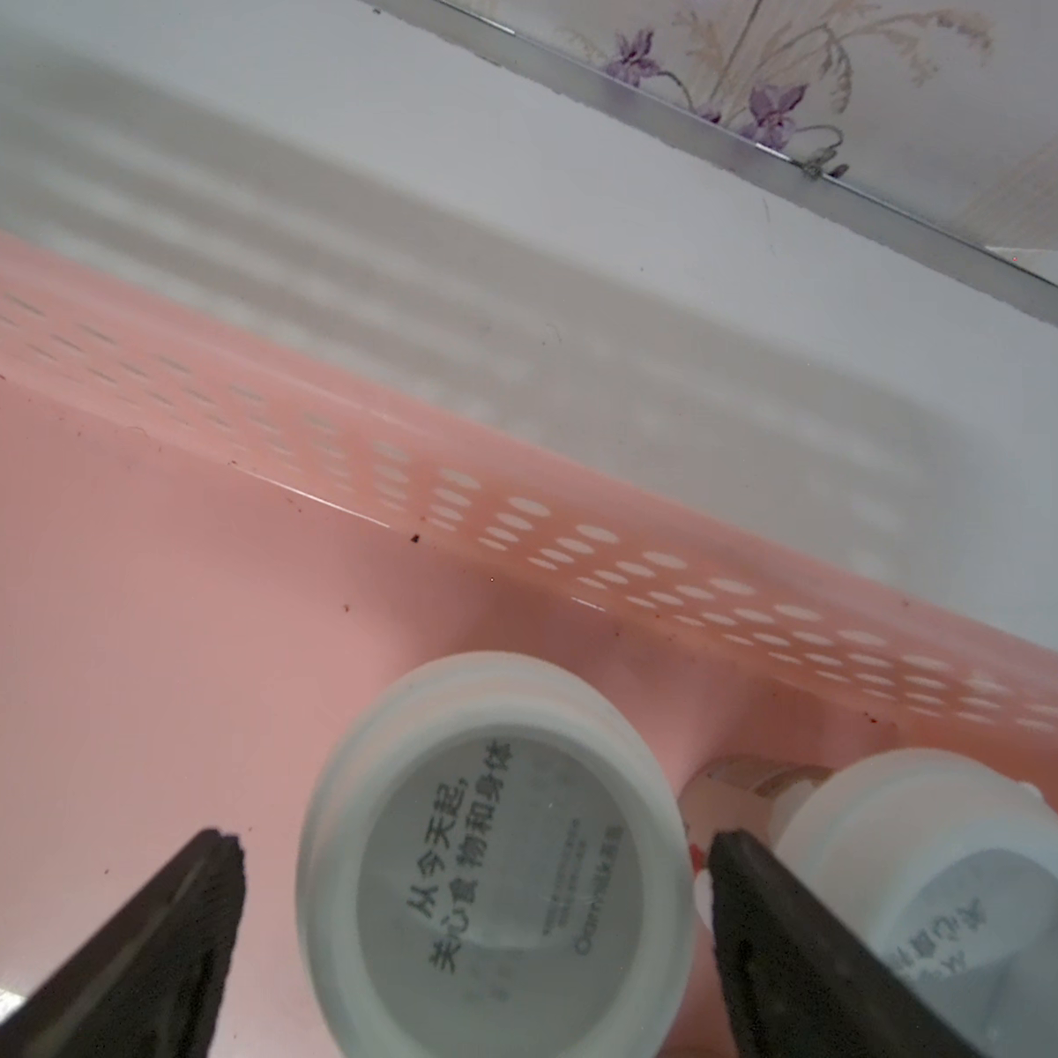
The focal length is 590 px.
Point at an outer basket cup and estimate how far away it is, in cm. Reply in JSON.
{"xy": [966, 905], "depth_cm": 10.6}
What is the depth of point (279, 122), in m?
0.207
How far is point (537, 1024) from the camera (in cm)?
9.5
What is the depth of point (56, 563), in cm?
17.0
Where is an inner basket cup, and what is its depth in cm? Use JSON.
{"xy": [490, 861], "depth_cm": 9.8}
